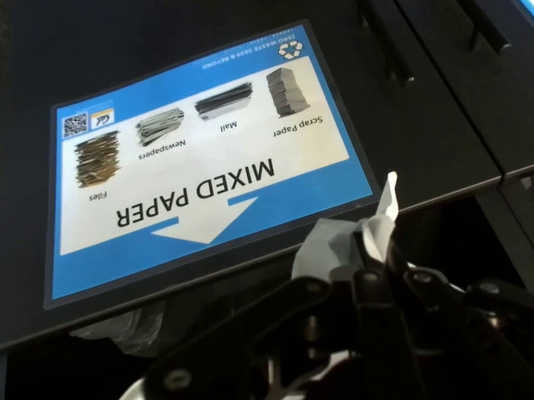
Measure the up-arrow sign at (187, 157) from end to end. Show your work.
Physical size ≈ 28.3 cm
Endpoints: (53, 201), (338, 109)
Apparent size = √((338 − 53)² + (201 − 109)²) = 299 px
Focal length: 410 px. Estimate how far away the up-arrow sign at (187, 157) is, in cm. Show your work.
Depth = focal length × physical size ÷ apparent size = 410 × 28.3 ÷ 299 = 38.8 cm
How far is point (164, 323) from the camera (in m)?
0.502
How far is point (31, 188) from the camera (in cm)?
40.3
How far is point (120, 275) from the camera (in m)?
0.342
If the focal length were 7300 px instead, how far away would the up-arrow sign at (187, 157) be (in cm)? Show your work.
Depth = focal length × physical size ÷ apparent size = 7300 × 28.3 ÷ 299 = 690.9 cm
